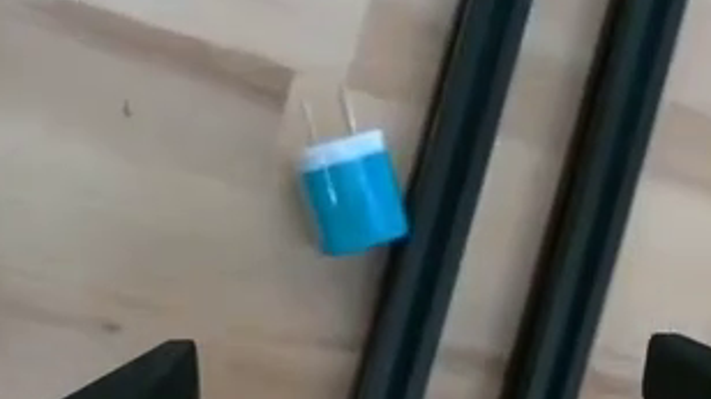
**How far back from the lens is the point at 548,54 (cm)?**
27.6 cm

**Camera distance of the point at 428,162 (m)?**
0.249 m

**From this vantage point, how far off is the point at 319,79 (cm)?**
25.7 cm

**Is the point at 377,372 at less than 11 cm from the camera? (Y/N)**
N

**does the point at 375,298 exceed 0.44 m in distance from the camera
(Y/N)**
N

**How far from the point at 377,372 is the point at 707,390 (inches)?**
6.5 in

